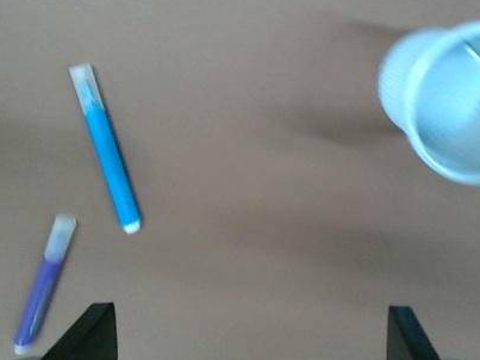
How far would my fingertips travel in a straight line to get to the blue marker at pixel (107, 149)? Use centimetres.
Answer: It's 23.2 cm.
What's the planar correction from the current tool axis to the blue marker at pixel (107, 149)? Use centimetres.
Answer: You'd move 12.4 cm to the left and 3.8 cm up.
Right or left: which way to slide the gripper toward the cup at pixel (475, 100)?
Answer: Right.
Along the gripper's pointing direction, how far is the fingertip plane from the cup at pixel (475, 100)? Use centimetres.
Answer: 19.1 cm more.
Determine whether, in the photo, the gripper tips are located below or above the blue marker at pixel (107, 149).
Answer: The gripper tips appear below the blue marker at pixel (107, 149) in the photo.
